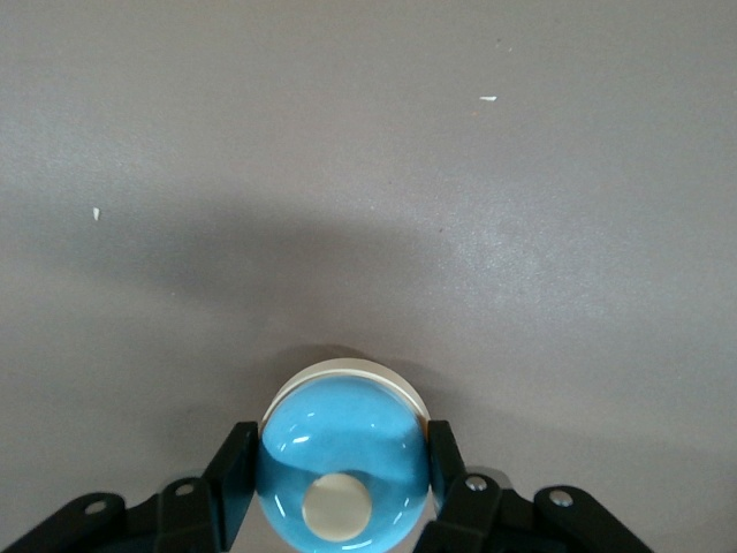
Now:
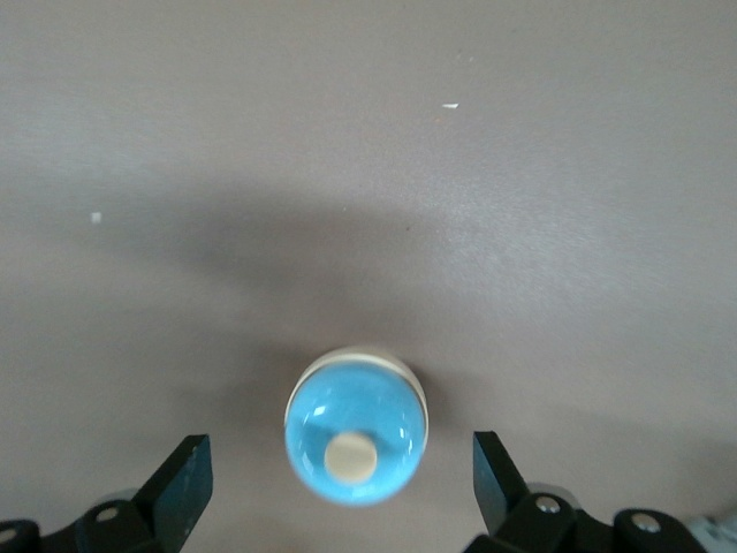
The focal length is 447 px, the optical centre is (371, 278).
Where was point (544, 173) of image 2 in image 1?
[587, 171]
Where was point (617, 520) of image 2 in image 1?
on the gripper
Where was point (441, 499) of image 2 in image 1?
hidden
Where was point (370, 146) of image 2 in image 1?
[401, 140]
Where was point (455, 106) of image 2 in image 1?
[493, 99]
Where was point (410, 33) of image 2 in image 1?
[446, 21]
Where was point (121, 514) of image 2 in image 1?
on the gripper
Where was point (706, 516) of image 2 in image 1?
out of view
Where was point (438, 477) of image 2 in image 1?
hidden
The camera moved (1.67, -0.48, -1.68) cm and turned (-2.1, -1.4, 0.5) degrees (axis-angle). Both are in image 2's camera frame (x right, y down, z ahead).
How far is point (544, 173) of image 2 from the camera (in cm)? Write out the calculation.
Same point in image 1: (587, 171)
Lens distortion: small
Without the rotation = (587, 171) rotated by (2.1, 1.4, -0.5) degrees = (602, 150)
Disparity in x = 602 - 544 = 58 px
Pixels from centre = 602 - 371 = 231 px
Depth = (focal length * move right - pixels from centre * move ahead) / disparity = (447 * 1.67 - 231 * (-1.68)) / 58 = (746.49 - (-388.08)) / 58 = 1134.57 / 58 = 19.6 cm
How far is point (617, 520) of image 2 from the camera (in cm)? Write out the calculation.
Same point in image 1: it moves with the camera, so can't triangulate
Depth ~ 9.7 cm
